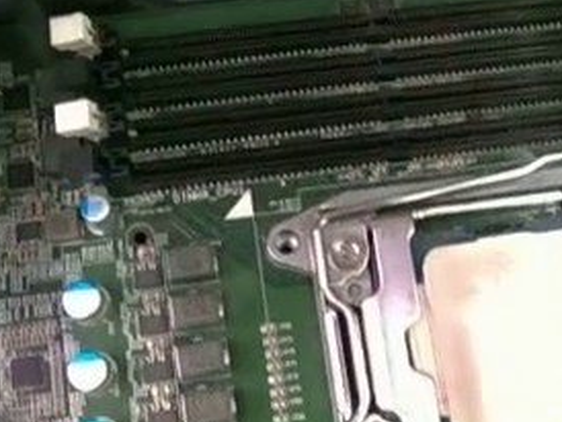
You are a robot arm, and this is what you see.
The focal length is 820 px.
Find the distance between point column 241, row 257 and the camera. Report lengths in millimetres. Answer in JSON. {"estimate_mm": 182}
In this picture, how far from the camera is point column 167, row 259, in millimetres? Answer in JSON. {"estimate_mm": 176}
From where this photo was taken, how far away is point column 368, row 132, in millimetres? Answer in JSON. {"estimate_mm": 188}
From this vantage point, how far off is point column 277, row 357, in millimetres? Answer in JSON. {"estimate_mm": 176}
